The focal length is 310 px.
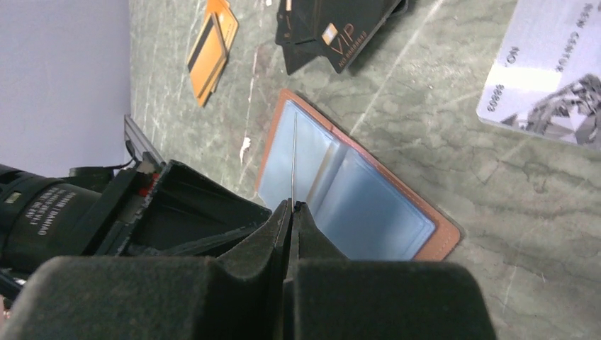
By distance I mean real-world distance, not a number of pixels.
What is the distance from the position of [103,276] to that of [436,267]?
35 mm

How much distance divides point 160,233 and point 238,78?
17.7cm

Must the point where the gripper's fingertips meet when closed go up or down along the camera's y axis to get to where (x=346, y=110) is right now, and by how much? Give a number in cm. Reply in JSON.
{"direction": "up", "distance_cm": 5.6}

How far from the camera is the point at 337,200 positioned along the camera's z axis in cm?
21.1

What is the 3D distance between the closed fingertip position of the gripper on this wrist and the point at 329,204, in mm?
72

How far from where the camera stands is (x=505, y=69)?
12.0 cm

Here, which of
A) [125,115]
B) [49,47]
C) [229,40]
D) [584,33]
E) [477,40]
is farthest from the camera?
[125,115]

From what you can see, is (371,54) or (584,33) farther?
(371,54)

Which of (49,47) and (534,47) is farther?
(49,47)

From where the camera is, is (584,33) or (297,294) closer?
(297,294)

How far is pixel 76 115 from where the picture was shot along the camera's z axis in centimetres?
65.7

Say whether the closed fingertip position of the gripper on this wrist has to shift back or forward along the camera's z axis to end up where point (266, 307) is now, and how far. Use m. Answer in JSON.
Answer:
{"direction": "back", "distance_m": 0.095}

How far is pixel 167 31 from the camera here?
1.478 feet

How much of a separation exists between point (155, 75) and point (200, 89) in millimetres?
211

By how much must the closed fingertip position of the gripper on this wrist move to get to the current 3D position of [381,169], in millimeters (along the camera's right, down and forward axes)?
(51, -18, 35)

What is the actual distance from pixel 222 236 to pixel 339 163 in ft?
0.297

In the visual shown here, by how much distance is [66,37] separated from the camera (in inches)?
23.24

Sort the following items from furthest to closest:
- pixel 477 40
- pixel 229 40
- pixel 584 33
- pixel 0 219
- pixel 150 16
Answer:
pixel 150 16 > pixel 229 40 > pixel 0 219 > pixel 477 40 > pixel 584 33

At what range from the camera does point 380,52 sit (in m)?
0.177

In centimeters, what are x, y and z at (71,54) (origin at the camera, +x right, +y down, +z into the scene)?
(-46.7, -22.8, 60.7)

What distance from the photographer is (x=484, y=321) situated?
0.029m

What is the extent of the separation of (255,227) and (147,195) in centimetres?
7.2

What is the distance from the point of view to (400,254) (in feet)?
0.572

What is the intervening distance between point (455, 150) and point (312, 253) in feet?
0.339

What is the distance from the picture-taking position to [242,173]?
316 millimetres

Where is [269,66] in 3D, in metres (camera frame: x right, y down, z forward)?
(-0.031, -0.088, 0.263)

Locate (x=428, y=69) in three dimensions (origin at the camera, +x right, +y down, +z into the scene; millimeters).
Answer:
(63, -51, 157)
